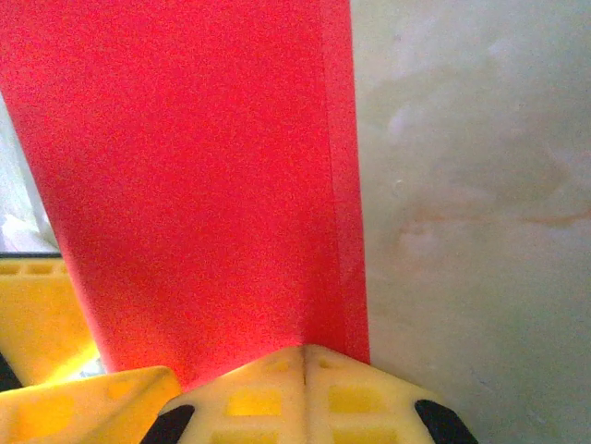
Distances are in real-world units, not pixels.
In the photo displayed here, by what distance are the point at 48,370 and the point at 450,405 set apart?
0.469ft

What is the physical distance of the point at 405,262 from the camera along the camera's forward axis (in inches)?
2.56

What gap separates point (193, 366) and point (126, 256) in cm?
3.9

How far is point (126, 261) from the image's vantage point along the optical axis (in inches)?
3.99

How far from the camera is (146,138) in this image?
0.277ft

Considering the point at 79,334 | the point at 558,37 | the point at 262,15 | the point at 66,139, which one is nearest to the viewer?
the point at 558,37

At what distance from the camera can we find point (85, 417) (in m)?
0.073

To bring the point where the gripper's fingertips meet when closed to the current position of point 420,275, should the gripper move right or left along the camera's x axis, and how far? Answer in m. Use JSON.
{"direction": "right", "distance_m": 0.020}

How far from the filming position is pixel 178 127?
0.263 ft

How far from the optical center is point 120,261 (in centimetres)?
10.2

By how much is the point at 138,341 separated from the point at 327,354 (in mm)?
65

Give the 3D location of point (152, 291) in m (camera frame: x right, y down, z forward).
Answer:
(-0.041, 0.020, 0.102)

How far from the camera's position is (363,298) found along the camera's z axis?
75 millimetres

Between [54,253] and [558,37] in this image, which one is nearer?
[558,37]

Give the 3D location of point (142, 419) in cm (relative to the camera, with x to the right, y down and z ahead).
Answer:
(-3.5, 4.4, 8.0)

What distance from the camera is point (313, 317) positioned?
0.274 feet

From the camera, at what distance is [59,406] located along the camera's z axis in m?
0.077

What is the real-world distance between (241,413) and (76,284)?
0.247ft

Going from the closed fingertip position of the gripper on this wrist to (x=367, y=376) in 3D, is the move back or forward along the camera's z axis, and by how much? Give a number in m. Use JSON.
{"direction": "back", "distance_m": 0.020}

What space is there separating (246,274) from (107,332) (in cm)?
6.2

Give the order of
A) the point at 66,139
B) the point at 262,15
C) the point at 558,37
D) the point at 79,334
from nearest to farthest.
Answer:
the point at 558,37 < the point at 262,15 < the point at 66,139 < the point at 79,334

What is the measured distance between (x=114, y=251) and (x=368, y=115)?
8.0 cm

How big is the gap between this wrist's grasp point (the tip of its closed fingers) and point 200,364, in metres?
0.034

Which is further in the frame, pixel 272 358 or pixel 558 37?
pixel 272 358

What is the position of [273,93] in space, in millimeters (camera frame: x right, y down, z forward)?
(-5, -24, 68)

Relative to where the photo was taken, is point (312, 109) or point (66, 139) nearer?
point (312, 109)

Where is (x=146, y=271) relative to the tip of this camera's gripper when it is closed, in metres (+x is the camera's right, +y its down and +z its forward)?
(-0.044, -0.023, 0.007)
